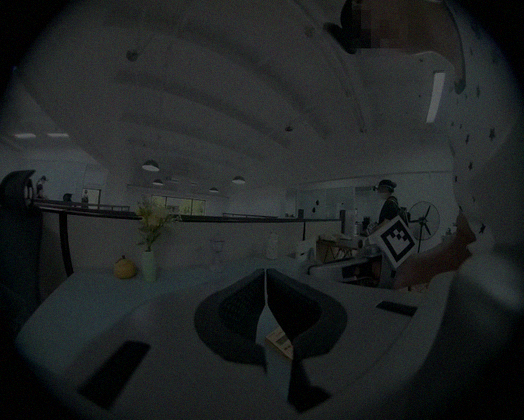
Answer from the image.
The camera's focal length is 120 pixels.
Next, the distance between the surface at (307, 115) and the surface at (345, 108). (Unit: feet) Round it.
3 feet
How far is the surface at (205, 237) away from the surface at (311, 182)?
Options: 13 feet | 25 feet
13 feet
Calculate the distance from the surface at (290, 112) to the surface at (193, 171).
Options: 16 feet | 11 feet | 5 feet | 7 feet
16 feet
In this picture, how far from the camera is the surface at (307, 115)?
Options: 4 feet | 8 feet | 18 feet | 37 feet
8 feet
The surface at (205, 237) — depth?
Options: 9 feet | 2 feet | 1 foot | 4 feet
2 feet
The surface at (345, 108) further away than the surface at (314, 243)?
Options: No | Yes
Yes
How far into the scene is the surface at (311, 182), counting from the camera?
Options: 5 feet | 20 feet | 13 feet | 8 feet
13 feet
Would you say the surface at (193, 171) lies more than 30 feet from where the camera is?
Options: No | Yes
No
